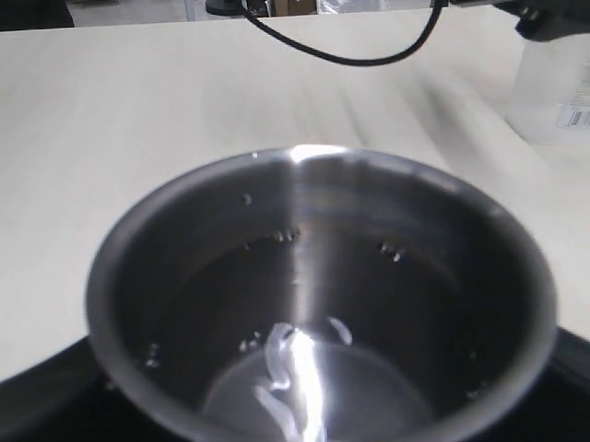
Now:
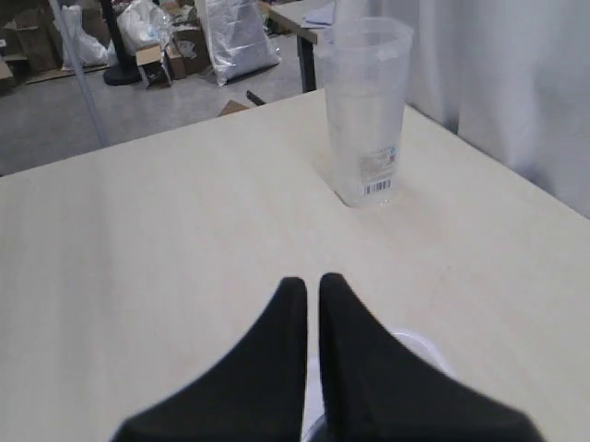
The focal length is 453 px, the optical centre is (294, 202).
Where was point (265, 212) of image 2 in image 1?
[399, 124]
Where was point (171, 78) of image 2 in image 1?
[273, 15]
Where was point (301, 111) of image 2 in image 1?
[454, 22]
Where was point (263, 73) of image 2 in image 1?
hidden
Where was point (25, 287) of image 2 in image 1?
[61, 145]
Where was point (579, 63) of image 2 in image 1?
out of view
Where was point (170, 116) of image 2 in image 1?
hidden
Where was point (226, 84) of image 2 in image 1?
hidden
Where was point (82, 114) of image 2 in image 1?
hidden
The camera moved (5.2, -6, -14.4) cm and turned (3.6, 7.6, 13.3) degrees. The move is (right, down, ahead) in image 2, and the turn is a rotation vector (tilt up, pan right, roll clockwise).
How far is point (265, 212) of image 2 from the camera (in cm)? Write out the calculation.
In image 1: (399, 124)
Lens distortion: small
With the camera's turn undone = (399, 124) rotated by (-3.6, -7.6, -13.3) degrees = (320, 139)
Parallax in y = 139 - 212 = -73 px
Pixels from centre = 139 - 202 = -63 px
Depth = (focal length · move down - pixels from centre · move ahead) / parallax = (453 · (-6) - (-63) · (-14.4)) / (-73) = (-2718 - 907.2) / (-73) = -3625.2 / (-73) = 49.7 cm
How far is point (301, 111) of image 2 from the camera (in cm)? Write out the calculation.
In image 1: (454, 22)
Lens distortion: small
With the camera's turn undone = (454, 22) rotated by (-3.6, -7.6, -13.3) degrees = (347, 36)
Parallax in y = 36 - 111 = -75 px
Pixels from centre = 36 - 202 = -166 px
Depth = (focal length · move down - pixels from centre · move ahead) / parallax = (453 · (-6) - (-166) · (-14.4)) / (-75) = (-2718 - 2390.4) / (-75) = -5108.4 / (-75) = 68.1 cm
